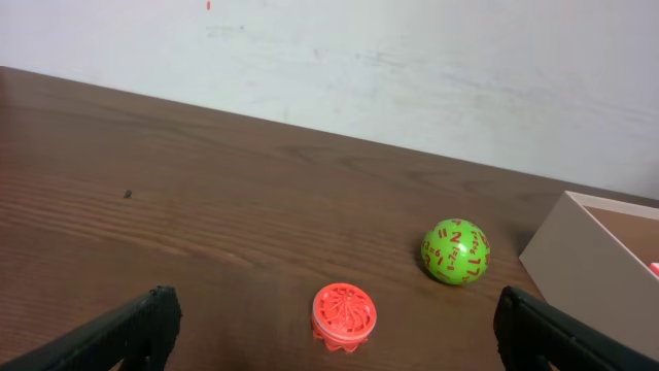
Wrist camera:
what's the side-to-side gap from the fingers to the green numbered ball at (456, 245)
right: 118 mm
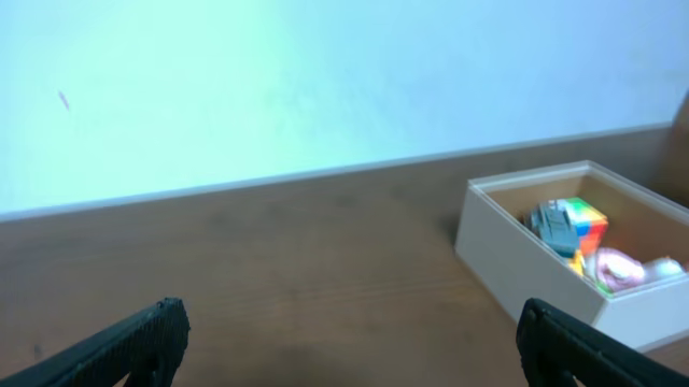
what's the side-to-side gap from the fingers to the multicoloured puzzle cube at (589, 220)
right: 299 mm
